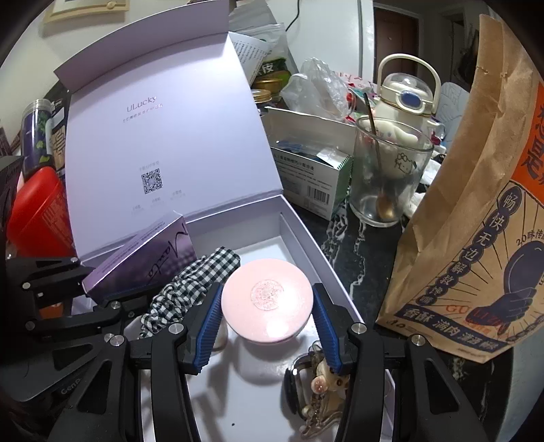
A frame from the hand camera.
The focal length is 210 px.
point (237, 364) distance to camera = 0.140 m
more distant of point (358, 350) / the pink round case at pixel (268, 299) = the pink round case at pixel (268, 299)
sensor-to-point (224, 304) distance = 0.105 m
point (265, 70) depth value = 0.318 m
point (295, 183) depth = 0.235 m
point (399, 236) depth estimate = 0.213 m
